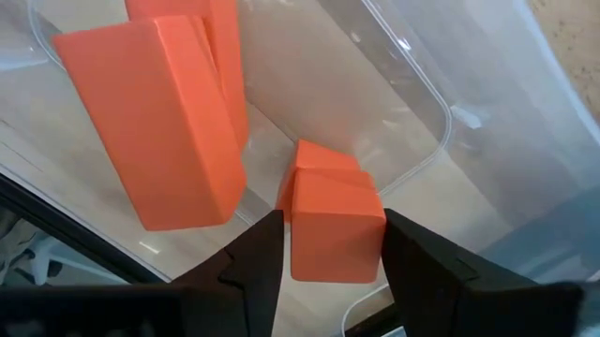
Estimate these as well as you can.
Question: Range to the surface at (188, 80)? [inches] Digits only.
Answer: 3.2

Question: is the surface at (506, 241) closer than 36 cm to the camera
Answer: Yes

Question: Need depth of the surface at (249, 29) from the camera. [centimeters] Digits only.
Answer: 13.1

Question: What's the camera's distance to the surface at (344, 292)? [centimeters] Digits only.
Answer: 20.3

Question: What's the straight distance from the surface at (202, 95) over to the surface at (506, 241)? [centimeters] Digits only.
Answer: 18.4

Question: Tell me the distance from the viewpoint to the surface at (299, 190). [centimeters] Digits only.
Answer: 10.5

